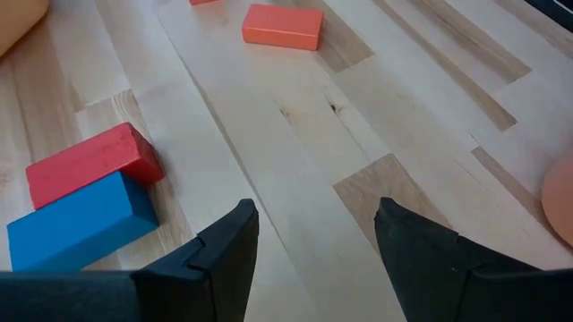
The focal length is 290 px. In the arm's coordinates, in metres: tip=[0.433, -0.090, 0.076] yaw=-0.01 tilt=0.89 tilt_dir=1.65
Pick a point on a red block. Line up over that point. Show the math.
Red block: at (89, 163)
Where the gripper would land: (319, 254)
Gap right in the image ~ -0.124 m
Gap up in the image ~ 0.043 m
Image right, in the arm's axes = (cos(yaw), sin(yaw)) = (cos(-0.01), sin(-0.01)) = (1.000, -0.010)
Image up, in the arm's axes = (-sin(yaw), cos(yaw)) = (0.010, 1.000)
Move = gap right * image right + gap up * image up = -0.124 * (1.000, -0.010) + 0.043 * (0.010, 1.000) = (-0.124, 0.044) m
Target = tip + move = (0.433, -0.090) + (-0.124, 0.044) = (0.309, -0.046) m
Distance to move = sqrt((-0.124)**2 + 0.044**2) = 0.132 m
Lined up to begin with (within 0.02 m)? 0.132 >= 0.02, so no
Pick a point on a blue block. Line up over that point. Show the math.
Blue block: at (81, 223)
Where the gripper would land: (319, 254)
Gap right in the image ~ -0.119 m
Gap up in the image ~ 0.010 m
Image right, in the arm's axes = (cos(yaw), sin(yaw)) = (cos(-0.01), sin(-0.01)) = (1.000, -0.010)
Image up, in the arm's axes = (-sin(yaw), cos(yaw)) = (0.010, 1.000)
Move = gap right * image right + gap up * image up = -0.119 * (1.000, -0.010) + 0.010 * (0.010, 1.000) = (-0.119, 0.011) m
Target = tip + move = (0.433, -0.090) + (-0.119, 0.011) = (0.314, -0.079) m
Distance to move = sqrt((-0.119)**2 + 0.011**2) = 0.120 m
Lined up to begin with (within 0.02 m)? 0.120 >= 0.02, so no
